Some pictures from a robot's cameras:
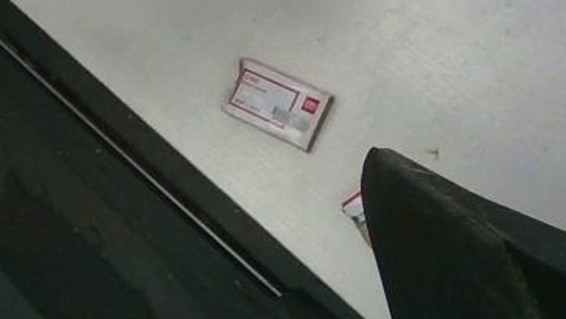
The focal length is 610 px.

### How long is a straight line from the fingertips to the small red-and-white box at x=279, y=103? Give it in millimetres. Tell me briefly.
approx 264 mm

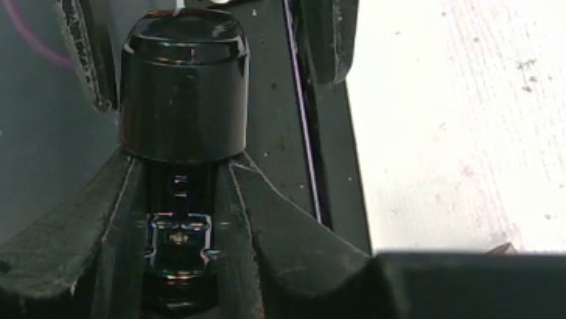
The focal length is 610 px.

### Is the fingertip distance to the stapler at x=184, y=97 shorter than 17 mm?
No.

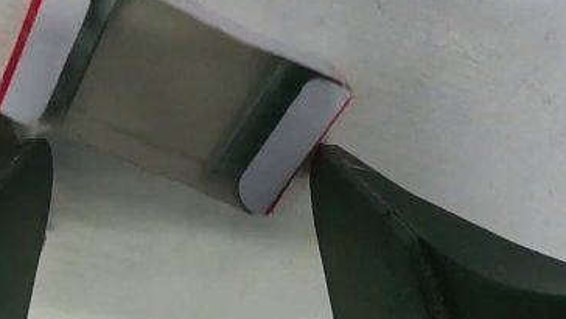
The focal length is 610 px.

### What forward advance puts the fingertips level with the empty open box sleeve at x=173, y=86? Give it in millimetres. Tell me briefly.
About 7 mm.

